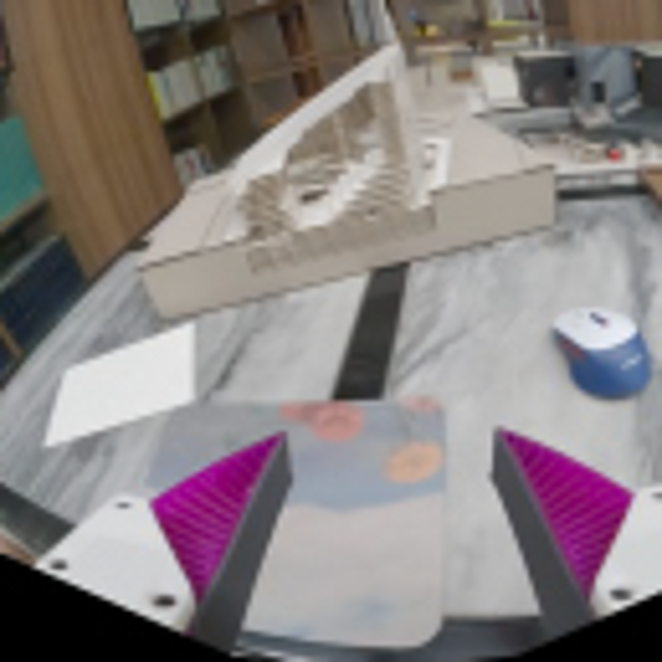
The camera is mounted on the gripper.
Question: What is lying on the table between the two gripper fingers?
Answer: a mouse pad

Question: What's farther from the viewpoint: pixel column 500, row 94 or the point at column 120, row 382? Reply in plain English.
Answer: Pixel column 500, row 94, by depth.

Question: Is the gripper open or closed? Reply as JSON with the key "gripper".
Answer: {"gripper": "open"}

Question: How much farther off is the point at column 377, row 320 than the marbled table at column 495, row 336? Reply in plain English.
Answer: Around 2.7 in, I think.

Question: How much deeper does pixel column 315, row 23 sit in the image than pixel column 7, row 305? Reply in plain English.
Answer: Pixel column 315, row 23 is 50.9 in farther back.

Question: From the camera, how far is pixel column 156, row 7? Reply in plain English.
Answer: Roughly 69.7 in from the viewpoint.

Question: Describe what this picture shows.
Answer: A gripper with magenta and dark grey fingers reaches over a grey marbled table holding a mouse pad, a blue and white computer mouse, a white card and a model on a pale base, with bookshelves behind.

